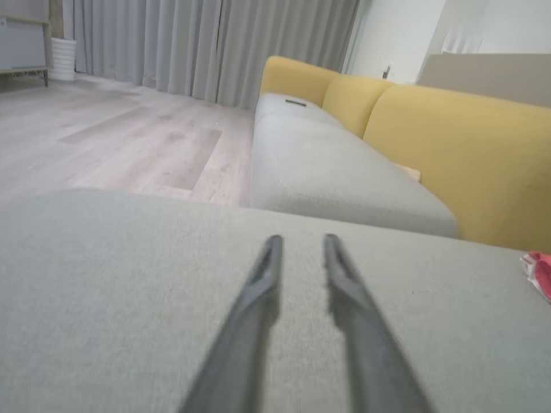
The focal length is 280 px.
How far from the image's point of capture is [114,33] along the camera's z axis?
10.718 ft

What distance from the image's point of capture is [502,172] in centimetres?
69.3

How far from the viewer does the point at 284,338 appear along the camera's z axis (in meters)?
0.24

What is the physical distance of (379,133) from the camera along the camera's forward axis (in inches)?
58.37

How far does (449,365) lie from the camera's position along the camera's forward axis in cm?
23.4

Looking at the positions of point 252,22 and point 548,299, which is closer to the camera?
point 548,299

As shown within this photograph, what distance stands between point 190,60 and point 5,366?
3789 mm

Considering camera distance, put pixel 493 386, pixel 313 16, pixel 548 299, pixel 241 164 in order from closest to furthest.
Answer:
pixel 493 386, pixel 548 299, pixel 241 164, pixel 313 16

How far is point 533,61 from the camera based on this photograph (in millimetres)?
956

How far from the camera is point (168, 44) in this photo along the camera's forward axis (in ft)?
10.94

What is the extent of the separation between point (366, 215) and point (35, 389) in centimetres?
63.9

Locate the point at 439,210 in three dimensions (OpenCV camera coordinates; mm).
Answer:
(465, 11, 754)

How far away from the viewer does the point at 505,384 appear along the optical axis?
0.735 feet

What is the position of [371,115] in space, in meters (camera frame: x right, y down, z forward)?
(0.562, -0.536, 1.626)

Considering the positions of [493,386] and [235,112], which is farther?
[235,112]

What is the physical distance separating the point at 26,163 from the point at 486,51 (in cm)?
240.2

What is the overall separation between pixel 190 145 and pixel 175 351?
1.80 m

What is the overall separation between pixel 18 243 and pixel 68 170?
3.746 ft

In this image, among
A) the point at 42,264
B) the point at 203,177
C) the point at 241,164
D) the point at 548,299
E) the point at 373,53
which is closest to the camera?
the point at 42,264

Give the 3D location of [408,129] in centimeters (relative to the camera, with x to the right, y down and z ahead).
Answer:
(58.4, -33.7, 119.1)

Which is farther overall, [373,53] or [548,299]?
[373,53]

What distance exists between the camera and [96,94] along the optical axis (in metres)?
2.57

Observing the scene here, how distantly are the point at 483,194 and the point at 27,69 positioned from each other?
3001mm
